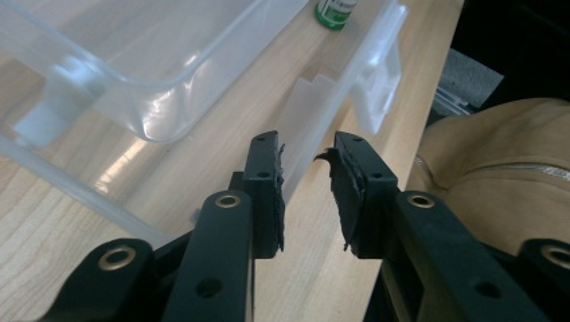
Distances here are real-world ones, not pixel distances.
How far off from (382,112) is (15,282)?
241 mm

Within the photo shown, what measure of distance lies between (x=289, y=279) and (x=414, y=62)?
0.878 feet

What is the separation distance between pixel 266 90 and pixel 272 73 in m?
0.021

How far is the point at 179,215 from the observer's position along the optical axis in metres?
0.193

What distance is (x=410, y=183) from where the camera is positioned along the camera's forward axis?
0.287 meters

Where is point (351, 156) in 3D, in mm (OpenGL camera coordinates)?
(21, 2, -93)

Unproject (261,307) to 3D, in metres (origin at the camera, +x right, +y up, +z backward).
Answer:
(-0.015, -0.093, -0.183)

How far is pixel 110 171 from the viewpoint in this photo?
193 millimetres

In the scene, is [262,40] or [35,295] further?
[262,40]

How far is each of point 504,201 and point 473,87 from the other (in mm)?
1341

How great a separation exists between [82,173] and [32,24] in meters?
0.126

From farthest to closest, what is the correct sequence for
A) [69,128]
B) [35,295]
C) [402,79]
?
1. [402,79]
2. [69,128]
3. [35,295]

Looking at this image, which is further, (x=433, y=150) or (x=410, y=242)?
(x=433, y=150)

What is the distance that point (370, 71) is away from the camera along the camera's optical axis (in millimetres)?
158

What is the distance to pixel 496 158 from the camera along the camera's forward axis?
248 mm

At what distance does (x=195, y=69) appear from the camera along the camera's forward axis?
0.774 ft

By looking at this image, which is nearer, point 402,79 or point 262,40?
point 262,40

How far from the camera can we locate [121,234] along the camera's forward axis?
0.589 ft

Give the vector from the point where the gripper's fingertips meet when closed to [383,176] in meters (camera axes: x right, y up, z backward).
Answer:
(0.017, 0.003, 0.036)

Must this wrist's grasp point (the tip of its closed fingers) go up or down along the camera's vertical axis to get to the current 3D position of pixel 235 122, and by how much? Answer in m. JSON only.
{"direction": "up", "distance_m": 0.038}

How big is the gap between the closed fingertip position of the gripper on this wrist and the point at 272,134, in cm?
2.3

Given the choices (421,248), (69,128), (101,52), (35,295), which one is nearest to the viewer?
(421,248)

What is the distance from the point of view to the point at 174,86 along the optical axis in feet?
0.745

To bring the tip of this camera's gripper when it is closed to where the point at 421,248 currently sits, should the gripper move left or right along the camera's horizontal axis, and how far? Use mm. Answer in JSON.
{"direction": "right", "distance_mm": 17}

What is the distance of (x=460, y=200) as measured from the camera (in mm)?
245

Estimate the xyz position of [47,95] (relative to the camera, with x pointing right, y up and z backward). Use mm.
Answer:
(-165, 46, -201)

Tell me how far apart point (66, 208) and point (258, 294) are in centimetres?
13.0
